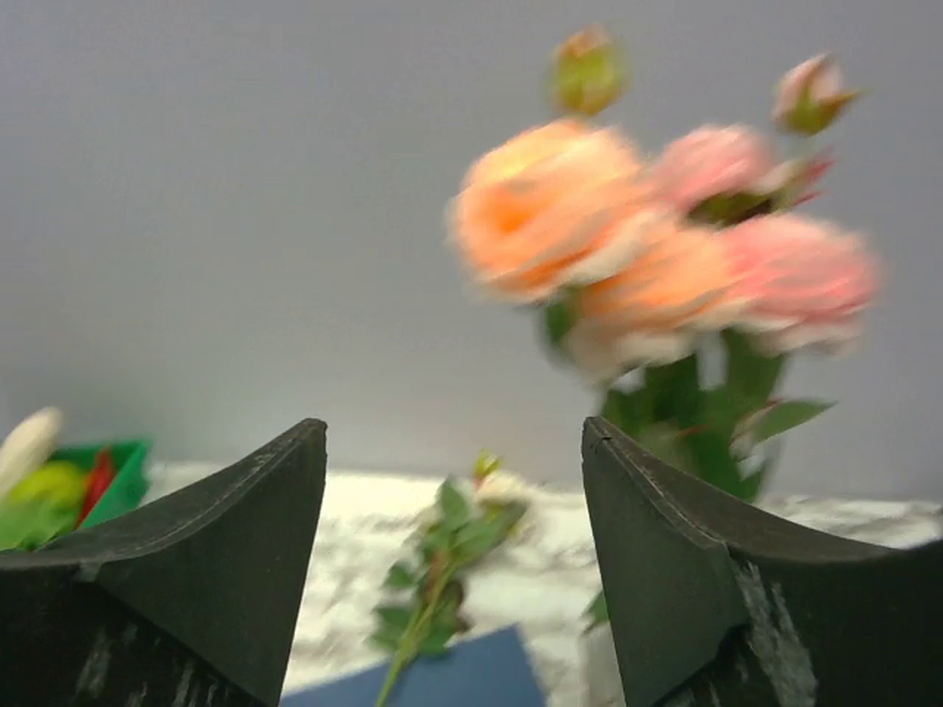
Would the leaf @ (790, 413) be cut away before the middle if you cropped the photo bit by bit from its right side?
yes
Sliding a ruler held flat across the picture from its top edge downward, which of the leaf or the pink rose @ (806, 276) does the ruler reach first?
the pink rose
